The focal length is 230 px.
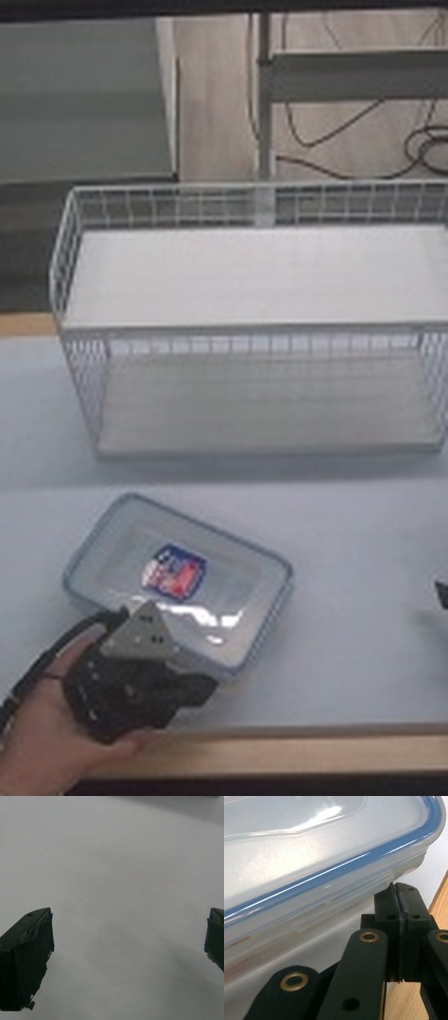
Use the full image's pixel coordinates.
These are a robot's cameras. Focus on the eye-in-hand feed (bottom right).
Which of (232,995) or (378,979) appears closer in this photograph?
(378,979)

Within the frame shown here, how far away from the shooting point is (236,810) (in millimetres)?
155

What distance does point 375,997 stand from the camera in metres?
0.05

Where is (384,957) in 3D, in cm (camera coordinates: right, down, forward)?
(1.4, 1.5, 6.7)

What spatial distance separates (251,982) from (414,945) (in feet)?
0.26

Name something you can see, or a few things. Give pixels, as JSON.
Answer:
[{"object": "container", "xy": [285, 860]}]

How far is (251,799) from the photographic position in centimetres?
15.9

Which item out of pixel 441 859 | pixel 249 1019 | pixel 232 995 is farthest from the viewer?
pixel 441 859

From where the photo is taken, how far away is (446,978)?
58 mm

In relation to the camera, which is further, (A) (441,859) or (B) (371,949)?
(A) (441,859)

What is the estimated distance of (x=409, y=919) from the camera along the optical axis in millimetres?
82

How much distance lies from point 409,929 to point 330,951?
0.192ft

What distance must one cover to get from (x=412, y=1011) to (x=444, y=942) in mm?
80

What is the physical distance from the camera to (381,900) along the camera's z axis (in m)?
0.10

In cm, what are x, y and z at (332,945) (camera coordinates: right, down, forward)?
(-0.1, 2.1, 13.1)

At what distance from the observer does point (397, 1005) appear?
131 mm

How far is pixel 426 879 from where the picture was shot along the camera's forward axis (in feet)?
0.51
